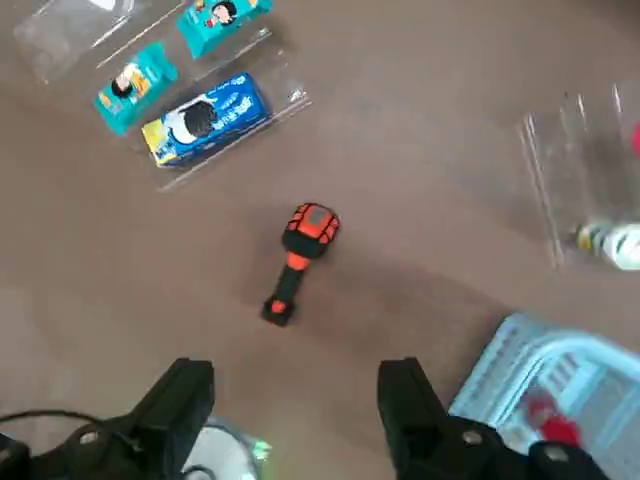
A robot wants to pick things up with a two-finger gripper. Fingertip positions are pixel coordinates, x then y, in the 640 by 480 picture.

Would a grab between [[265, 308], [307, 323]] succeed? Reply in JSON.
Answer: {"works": false, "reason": "off_balance"}

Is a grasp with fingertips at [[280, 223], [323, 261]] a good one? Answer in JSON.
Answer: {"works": true}

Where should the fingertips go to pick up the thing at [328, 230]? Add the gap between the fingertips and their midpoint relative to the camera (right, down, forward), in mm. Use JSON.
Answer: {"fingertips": [[279, 261], [313, 272]], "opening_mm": 55, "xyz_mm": [-41, 35, 603]}

